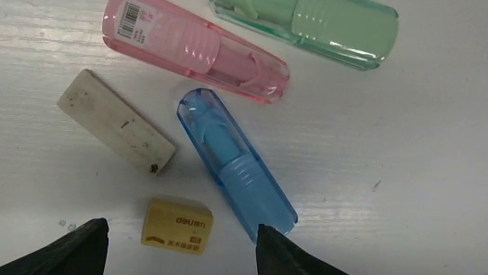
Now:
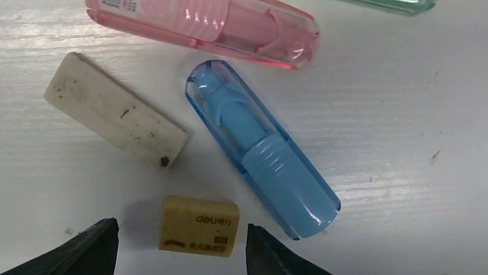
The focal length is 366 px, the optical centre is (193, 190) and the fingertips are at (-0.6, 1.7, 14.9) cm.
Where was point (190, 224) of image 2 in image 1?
[170, 223]
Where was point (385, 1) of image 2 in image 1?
[343, 57]
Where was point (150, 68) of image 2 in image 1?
[149, 89]
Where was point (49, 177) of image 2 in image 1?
[49, 173]
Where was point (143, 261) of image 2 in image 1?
[126, 254]
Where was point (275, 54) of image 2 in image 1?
[253, 89]
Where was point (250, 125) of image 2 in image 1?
[229, 145]
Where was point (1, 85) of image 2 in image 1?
[19, 89]
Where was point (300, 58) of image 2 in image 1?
[273, 94]
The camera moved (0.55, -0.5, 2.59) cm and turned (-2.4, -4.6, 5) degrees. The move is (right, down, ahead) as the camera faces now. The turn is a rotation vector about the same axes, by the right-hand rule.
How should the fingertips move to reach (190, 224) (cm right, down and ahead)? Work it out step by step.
Match in image 1: (170, 223)
Lens distortion: small
Without the rotation = (170, 223) rotated by (2.4, 4.6, -5) degrees = (202, 208)
Parallax in y = 208 − 224 = -16 px
Pixels from centre = 208 − 190 = 18 px
Depth = (focal length × move down − pixels from centre × move ahead) ÷ parallax = (366 × (-0.5) − 18 × 2.59) ÷ (-16) = (-183 − 46.62) ÷ (-16) = -229.62 ÷ (-16) = 14.4 cm
Right of the camera = (x − centre x) × depth ÷ focal length = (190 − 193) × 14.4 ÷ 366 = -0.1 cm
Down from the camera = (y − centre y) × depth ÷ focal length = (224 − 190) × 14.4 ÷ 366 = 1.3 cm
Offset = (right, down, depth) − fingertips = (-0.1, 1.3, 14.4) − (-0.6, 1.7, 14.9) = (0.5, -0.4, -0.5) cm
Between the fingers? yes
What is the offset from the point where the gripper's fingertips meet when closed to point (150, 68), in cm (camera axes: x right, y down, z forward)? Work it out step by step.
Match in image 1: (149, 89)
Lens distortion: small
Without the rotation = (149, 89) rotated by (2.4, 4.6, -5) degrees = (169, 76)
Parallax in x = 169 − 150 = 19 px
Pixels from centre = 169 − 193 = -24 px
Depth = (focal length × move right − pixels from centre × move ahead) ÷ parallax = (366 × 0.55 − (-24) × 2.59) ÷ 19 = (201.3 − (-62.16)) ÷ 19 = 263.46 ÷ 19 = 13.9 cm
Right of the camera = (x − centre x) × depth ÷ focal length = (150 − 193) × 13.9 ÷ 366 = -1.6 cm
Down from the camera = (y − centre y) × depth ÷ focal length = (68 − 190) × 13.9 ÷ 366 = -4.6 cm
Offset = (right, down, depth) − fingertips = (-1.6, -4.6, 13.9) − (-0.6, 1.7, 14.9) = (-1.0, -6.3, -1.0) cm
Between the fingers? no
